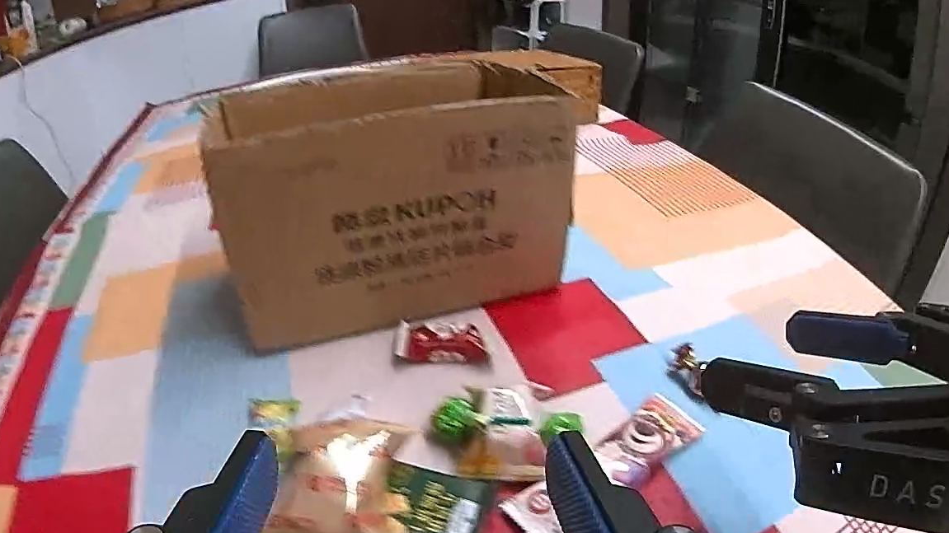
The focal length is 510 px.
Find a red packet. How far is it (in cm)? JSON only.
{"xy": [441, 344], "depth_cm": 31.1}
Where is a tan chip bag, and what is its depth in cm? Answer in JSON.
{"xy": [335, 492], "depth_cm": 20.4}
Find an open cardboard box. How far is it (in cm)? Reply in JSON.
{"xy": [392, 211], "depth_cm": 29.2}
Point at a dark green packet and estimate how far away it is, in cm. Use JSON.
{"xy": [437, 502], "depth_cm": 23.0}
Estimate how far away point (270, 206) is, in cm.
26.9
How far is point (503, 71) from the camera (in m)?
0.369
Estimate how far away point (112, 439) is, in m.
0.279
